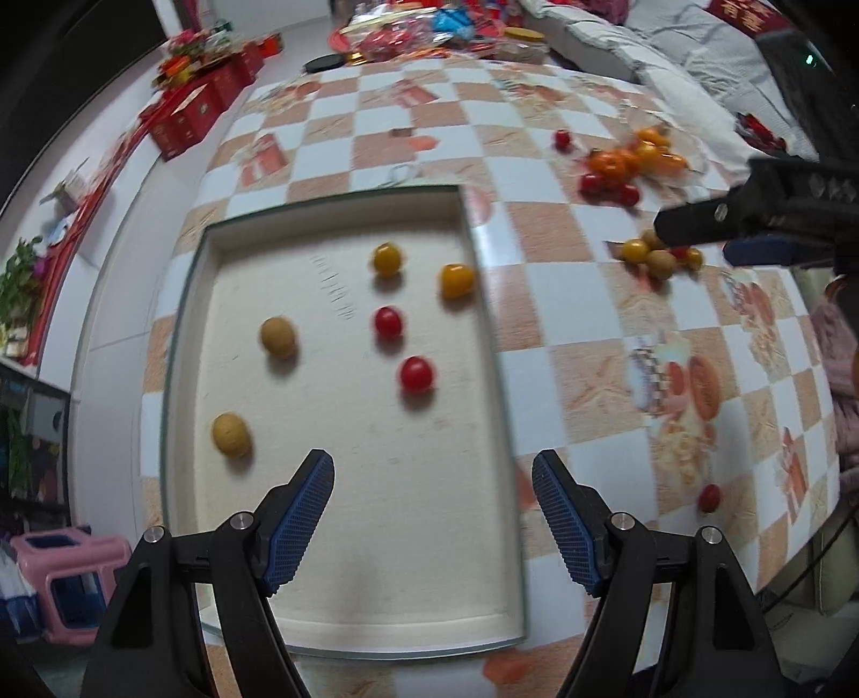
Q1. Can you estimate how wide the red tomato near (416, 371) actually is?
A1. The red tomato near (416, 371) is roughly 0.019m across.

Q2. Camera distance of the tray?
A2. The range from the camera to the tray is 0.165m.

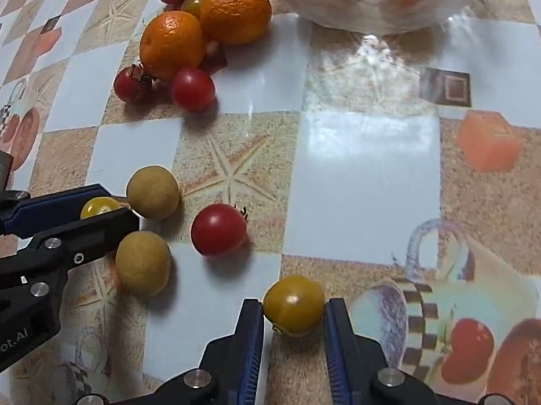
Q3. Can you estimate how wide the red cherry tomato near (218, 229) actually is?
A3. The red cherry tomato near (218, 229) is roughly 0.023m across.

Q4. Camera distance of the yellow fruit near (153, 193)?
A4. The range from the camera to the yellow fruit near (153, 193) is 0.146m.

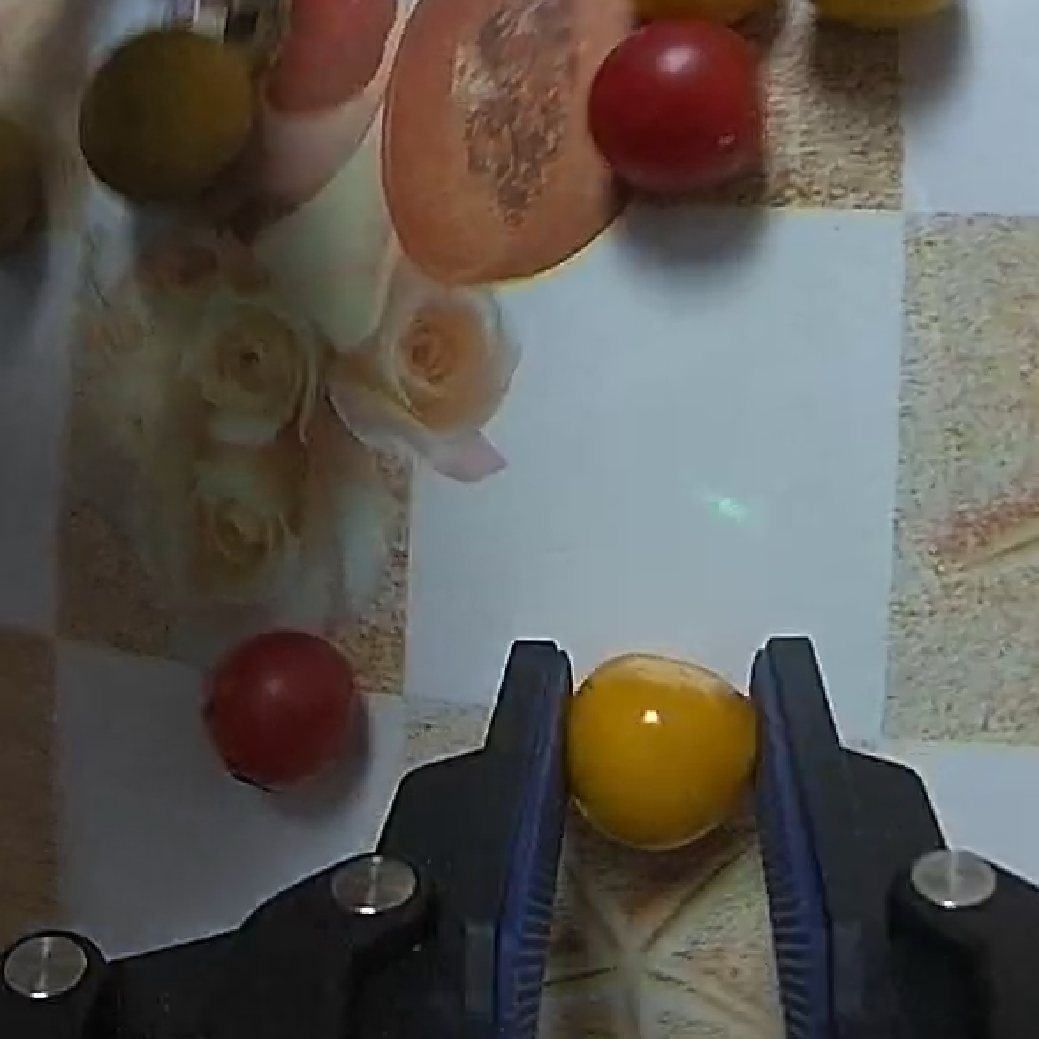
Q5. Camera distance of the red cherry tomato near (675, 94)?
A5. The range from the camera to the red cherry tomato near (675, 94) is 0.122m.

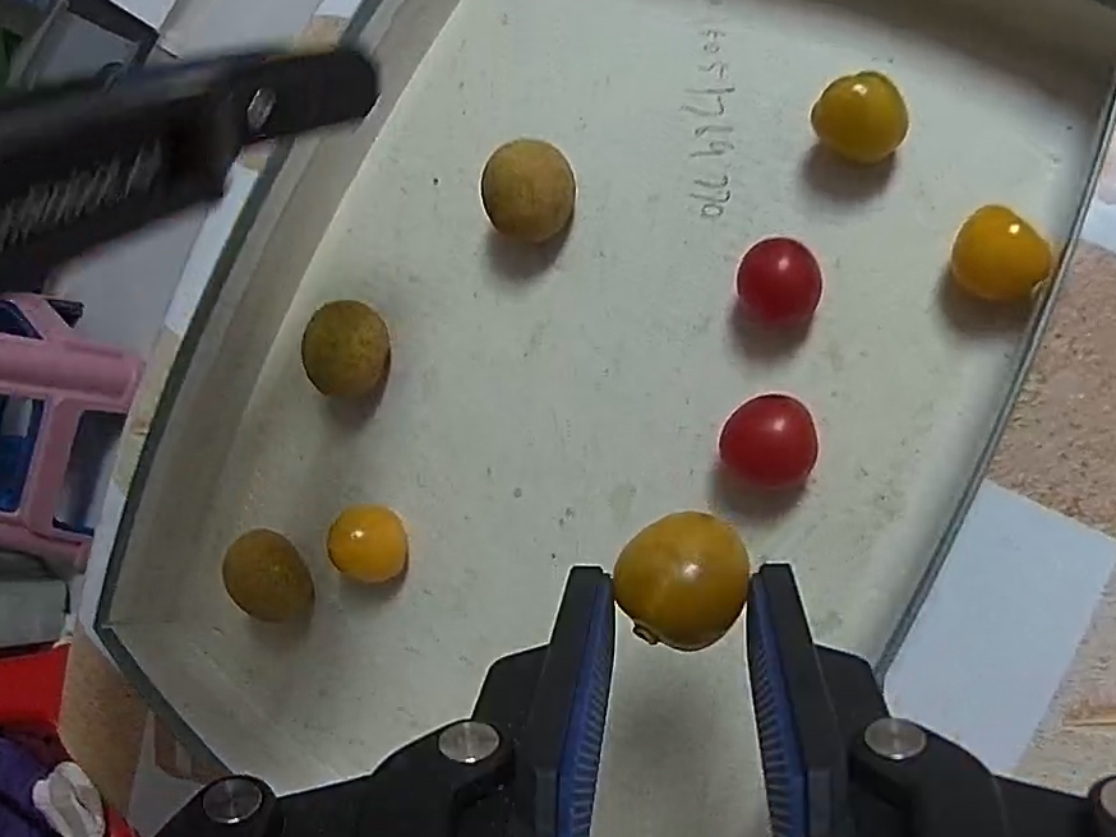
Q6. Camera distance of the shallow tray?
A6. The range from the camera to the shallow tray is 0.211m.

